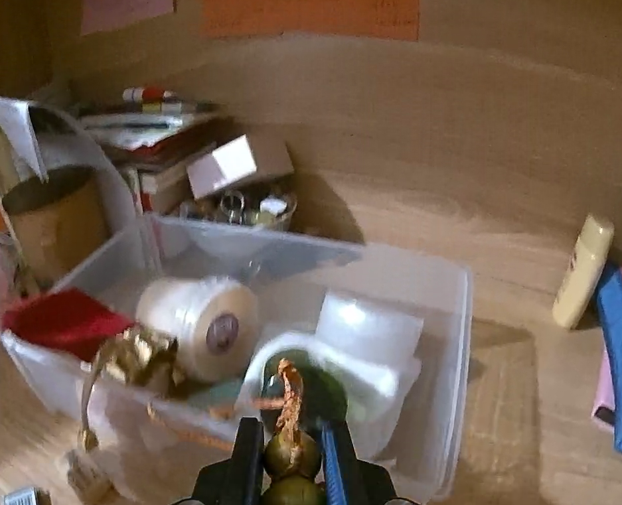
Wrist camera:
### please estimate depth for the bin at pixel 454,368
0.188m

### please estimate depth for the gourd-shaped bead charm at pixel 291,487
0.092m

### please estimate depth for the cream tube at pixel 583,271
0.278m

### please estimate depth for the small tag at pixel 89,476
0.186m

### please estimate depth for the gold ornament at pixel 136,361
0.188m

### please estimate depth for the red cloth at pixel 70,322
0.204m

